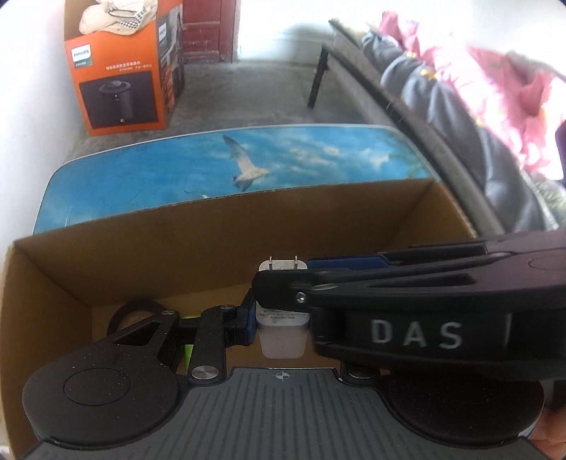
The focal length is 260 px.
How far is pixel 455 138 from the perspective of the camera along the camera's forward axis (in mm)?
415

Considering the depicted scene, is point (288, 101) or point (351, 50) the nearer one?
point (351, 50)

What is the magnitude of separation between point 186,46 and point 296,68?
2.469 feet

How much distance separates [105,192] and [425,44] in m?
0.842

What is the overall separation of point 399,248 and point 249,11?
1733mm

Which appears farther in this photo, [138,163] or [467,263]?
[138,163]

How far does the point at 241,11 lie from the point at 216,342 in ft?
5.991

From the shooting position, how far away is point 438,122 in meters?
0.446

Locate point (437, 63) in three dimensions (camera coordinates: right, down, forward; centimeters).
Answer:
(42.2, -46.4, 52.4)

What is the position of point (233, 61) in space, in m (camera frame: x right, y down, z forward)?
(-0.335, -1.153, 1.490)

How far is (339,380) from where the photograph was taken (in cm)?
6.1

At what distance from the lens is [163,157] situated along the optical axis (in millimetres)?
305

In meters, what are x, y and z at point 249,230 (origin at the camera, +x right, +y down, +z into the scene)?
(-0.021, -0.002, 0.164)

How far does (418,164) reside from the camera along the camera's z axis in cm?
37.6

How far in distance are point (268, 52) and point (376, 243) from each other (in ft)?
5.826

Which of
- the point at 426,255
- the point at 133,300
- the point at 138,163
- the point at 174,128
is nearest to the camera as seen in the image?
the point at 426,255

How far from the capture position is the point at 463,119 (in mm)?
407

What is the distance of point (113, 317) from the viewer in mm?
176

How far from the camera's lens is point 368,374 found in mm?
62

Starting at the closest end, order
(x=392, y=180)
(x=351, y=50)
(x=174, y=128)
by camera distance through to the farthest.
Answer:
(x=392, y=180) → (x=351, y=50) → (x=174, y=128)

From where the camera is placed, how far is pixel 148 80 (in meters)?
0.810

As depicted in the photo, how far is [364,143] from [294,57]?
1605 millimetres
